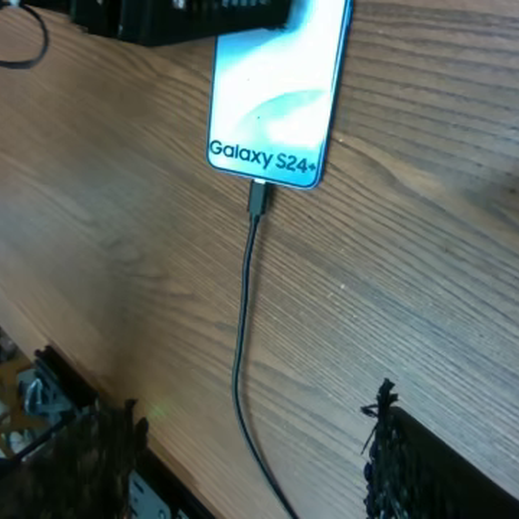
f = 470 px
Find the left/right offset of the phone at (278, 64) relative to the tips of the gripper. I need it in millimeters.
right by 11 mm

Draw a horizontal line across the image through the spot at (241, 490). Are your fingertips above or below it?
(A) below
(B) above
(B)

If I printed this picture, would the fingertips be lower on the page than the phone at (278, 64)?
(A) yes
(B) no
(A)

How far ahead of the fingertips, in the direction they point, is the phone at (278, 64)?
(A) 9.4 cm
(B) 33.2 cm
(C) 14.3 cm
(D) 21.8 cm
(D)

